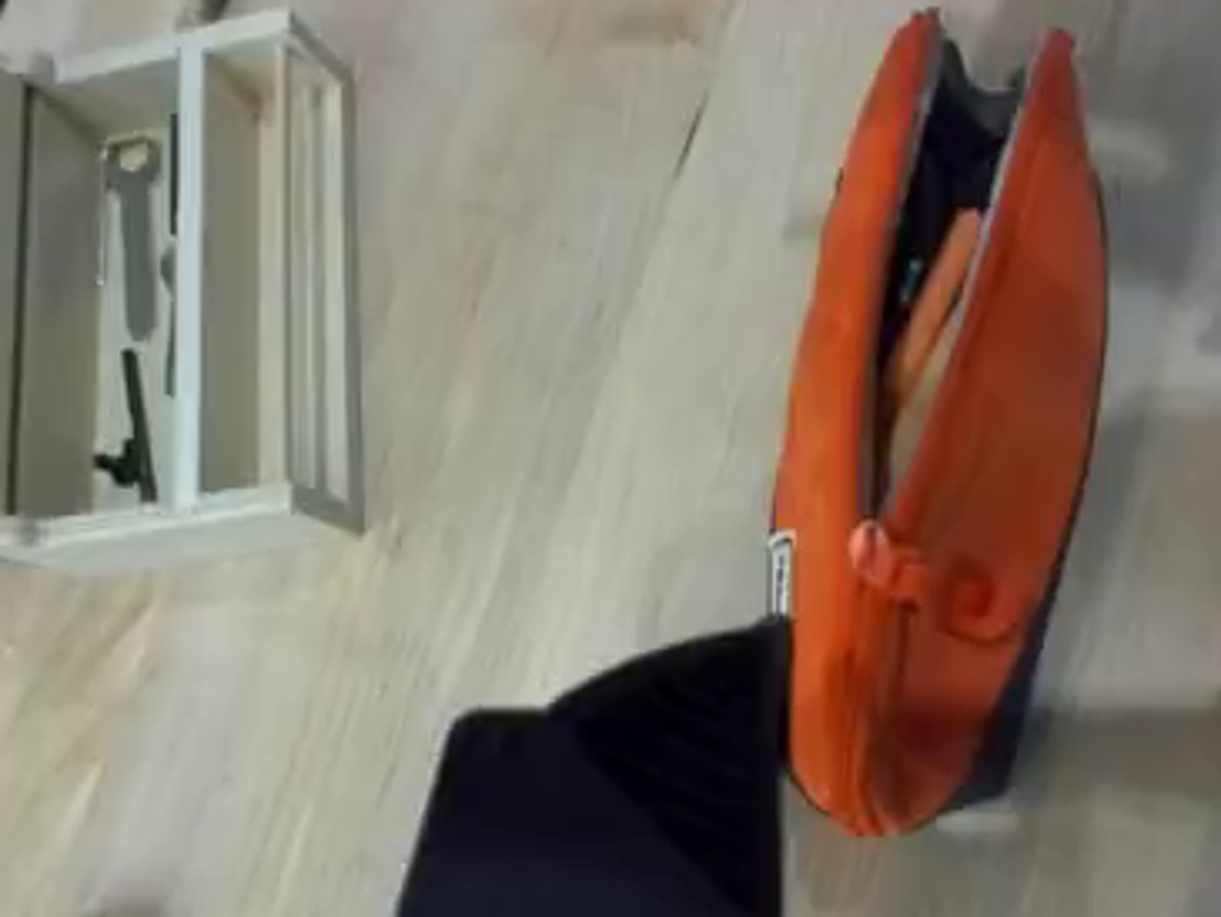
20 cm of clearance, enough for the bag? yes
Next: overall length of the bag. Report lengths in cm. That's around 22.0 cm.
depth of the bag
Report lengths in cm. 30.8 cm from the camera.
